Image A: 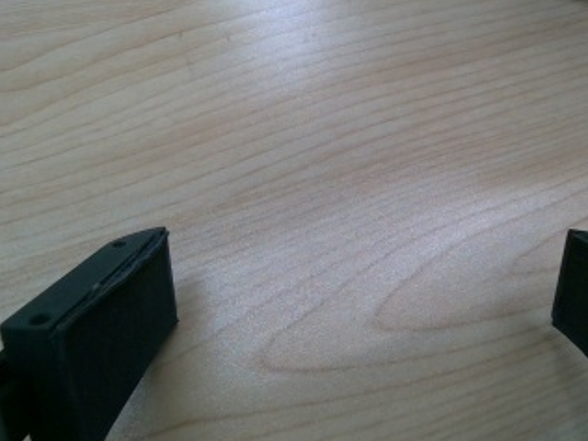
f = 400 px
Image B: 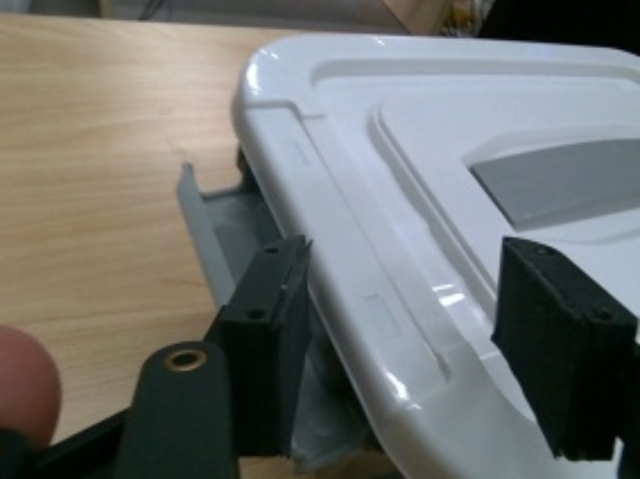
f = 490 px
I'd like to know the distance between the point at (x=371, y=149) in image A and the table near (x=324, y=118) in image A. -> The point at (x=371, y=149) in image A and the table near (x=324, y=118) in image A are 1.8cm apart.
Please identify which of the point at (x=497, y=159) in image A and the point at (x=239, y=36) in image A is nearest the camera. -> Looking at the point at (x=497, y=159) in image A and the point at (x=239, y=36) in image A, the camera sits closer to the point at (x=497, y=159) in image A.
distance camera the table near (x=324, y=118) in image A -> The table near (x=324, y=118) in image A appears at a camera distance of 12.6cm.
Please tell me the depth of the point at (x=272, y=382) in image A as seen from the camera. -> The depth of the point at (x=272, y=382) in image A is 9.1cm.
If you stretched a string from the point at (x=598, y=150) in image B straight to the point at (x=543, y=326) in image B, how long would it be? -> The actual distance between the point at (x=598, y=150) in image B and the point at (x=543, y=326) in image B is close to 15.5cm.
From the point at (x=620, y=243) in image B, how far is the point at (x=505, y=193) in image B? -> The Euclidean distance from the point at (x=620, y=243) in image B to the point at (x=505, y=193) in image B measures 4.7cm.
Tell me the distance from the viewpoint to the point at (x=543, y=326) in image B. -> The distance between the lens and the point at (x=543, y=326) in image B is 8.0cm.
